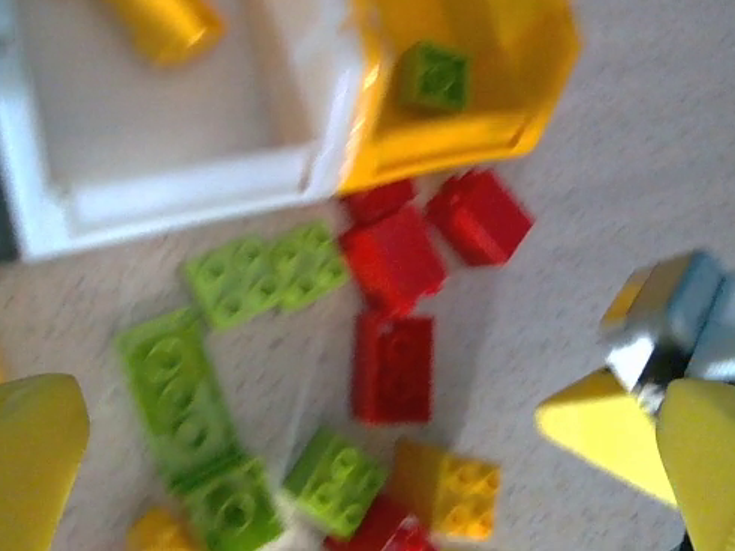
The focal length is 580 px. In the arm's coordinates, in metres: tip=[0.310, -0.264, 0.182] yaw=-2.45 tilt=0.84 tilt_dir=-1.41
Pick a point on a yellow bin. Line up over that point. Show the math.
Yellow bin: at (521, 30)
Spot straight below the gripper: (173, 360)
Gap right in the image: about 0.149 m
Gap up in the image: about 0.160 m
Image right, in the arm's axes = (cos(yaw), sin(yaw)) = (cos(-2.45), sin(-2.45)) = (-0.770, -0.638)
Image up, in the arm's axes = (-sin(yaw), cos(yaw)) = (0.638, -0.770)
Move = gap right * image right + gap up * image up = 0.149 * (-0.770, -0.638) + 0.160 * (0.638, -0.770) = (-0.013, -0.218) m
Target = tip + move = (0.310, -0.264) + (-0.013, -0.218) = (0.297, -0.482) m
Length of the move = sqrt((-0.013)^2 + (-0.218)^2) = 0.218 m
Lined up before moving (within 0.02 m)? 0.218 >= 0.02, so no
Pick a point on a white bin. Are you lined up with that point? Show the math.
White bin: at (168, 187)
Spot straight below the gripper: (173, 360)
Gap right in the image: about -0.012 m
Gap up in the image: about 0.062 m
Image right, in the arm's axes = (cos(yaw), sin(yaw)) = (cos(-2.45), sin(-2.45)) = (-0.770, -0.638)
Image up, in the arm's axes = (-sin(yaw), cos(yaw)) = (0.638, -0.770)
Move = gap right * image right + gap up * image up = -0.012 * (-0.770, -0.638) + 0.062 * (0.638, -0.770) = (0.049, -0.040) m
Target = tip + move = (0.310, -0.264) + (0.049, -0.040) = (0.359, -0.304) m
Length of the move = sqrt(0.049^2 + (-0.040)^2) = 0.063 m
Lined up (within 0.02 m)? 0.063 >= 0.02, so no
